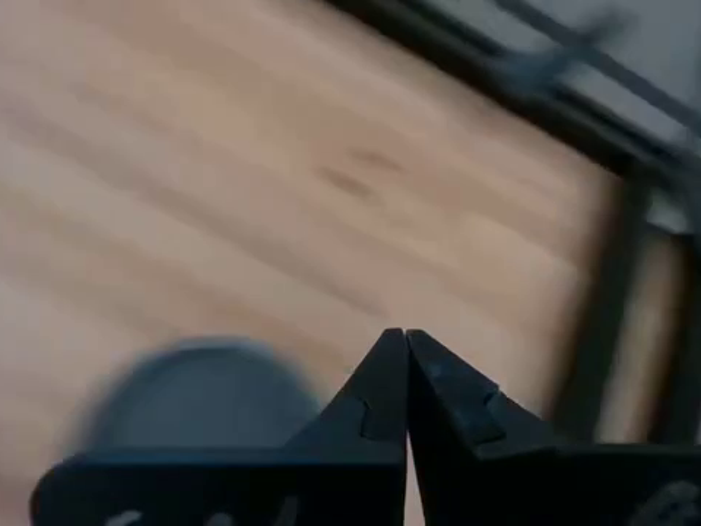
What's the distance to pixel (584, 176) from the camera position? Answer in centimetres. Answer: 27.1 cm
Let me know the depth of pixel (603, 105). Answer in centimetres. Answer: 26.7 cm
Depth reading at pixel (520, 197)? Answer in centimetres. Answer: 25.9 cm
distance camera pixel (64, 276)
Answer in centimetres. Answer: 20.3 cm
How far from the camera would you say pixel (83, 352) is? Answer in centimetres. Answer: 19.8 cm
